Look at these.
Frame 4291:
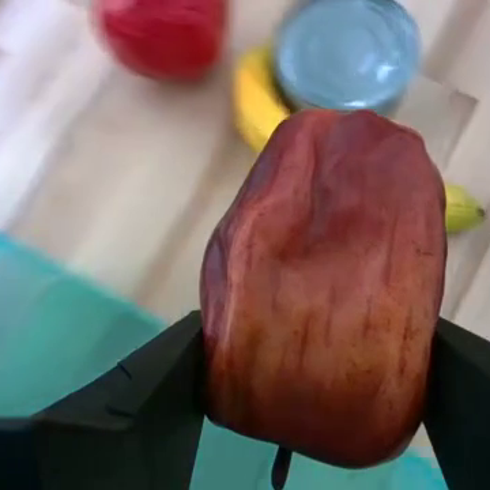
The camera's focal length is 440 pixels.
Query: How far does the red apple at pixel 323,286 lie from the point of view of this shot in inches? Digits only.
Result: 3.3
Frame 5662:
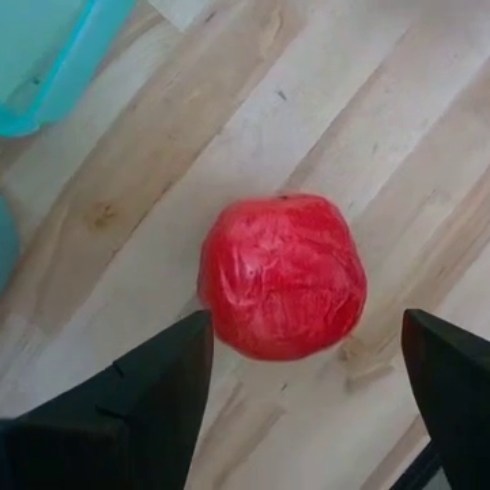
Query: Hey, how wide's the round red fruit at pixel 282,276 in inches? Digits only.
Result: 2.8
